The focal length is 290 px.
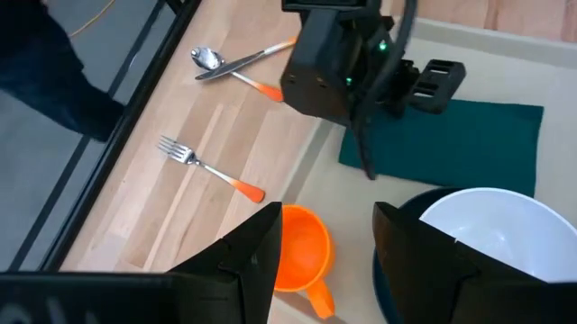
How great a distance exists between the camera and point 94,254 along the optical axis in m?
0.46

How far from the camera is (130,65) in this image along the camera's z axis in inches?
79.03

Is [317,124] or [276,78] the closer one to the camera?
[317,124]

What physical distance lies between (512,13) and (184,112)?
1.779ft

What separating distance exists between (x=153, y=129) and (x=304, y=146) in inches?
11.30

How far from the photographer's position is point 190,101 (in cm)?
52.4

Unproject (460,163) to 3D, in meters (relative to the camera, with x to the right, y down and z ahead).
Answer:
(0.215, -0.002, 0.369)

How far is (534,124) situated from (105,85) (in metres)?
2.33

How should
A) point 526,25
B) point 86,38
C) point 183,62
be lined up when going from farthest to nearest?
point 86,38
point 183,62
point 526,25

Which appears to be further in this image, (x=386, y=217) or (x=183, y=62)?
(x=183, y=62)

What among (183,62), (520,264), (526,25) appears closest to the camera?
(520,264)

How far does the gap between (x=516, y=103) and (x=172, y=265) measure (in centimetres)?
52.0

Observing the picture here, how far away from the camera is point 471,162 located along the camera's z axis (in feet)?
1.20

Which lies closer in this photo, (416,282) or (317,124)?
(416,282)

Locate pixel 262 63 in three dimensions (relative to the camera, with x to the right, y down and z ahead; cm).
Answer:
(-5.0, -17.9, 51.4)

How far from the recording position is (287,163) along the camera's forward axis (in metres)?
0.43

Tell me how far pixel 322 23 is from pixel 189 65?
0.39 m

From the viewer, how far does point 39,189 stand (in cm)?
181.3

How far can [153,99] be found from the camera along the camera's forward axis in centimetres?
54.7

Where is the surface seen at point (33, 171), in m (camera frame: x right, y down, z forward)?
(-1.680, 0.045, 1.884)

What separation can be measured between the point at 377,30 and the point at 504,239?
0.25 metres

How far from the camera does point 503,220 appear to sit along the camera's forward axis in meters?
0.28

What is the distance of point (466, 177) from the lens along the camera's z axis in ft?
1.18
